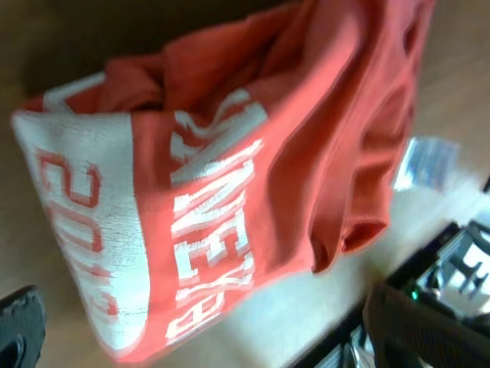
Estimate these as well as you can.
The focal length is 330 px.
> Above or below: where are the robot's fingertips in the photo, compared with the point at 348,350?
Above.
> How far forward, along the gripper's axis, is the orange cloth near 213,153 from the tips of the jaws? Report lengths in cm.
4.7 centimetres.
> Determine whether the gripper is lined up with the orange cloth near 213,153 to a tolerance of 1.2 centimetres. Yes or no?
no
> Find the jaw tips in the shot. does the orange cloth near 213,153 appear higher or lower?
Higher.
